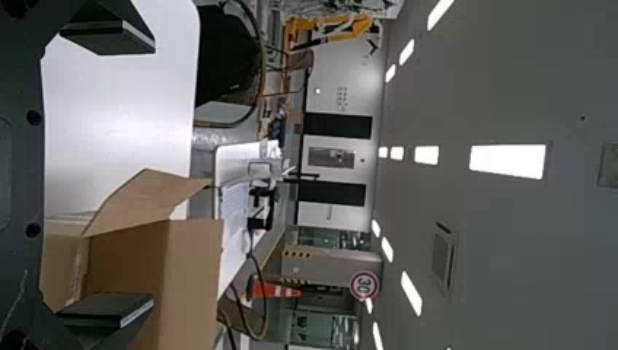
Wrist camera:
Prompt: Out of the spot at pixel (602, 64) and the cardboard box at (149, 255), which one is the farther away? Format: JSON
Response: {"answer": "spot at pixel (602, 64)"}

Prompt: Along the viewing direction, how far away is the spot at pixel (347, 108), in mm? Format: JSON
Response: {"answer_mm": 9681}

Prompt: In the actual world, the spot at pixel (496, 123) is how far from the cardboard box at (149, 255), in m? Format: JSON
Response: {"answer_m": 3.552}

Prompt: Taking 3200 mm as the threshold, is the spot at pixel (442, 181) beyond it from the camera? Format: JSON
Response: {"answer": true}

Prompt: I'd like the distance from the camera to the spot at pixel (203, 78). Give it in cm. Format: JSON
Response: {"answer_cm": 124.1}

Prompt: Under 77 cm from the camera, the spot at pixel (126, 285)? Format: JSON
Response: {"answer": true}

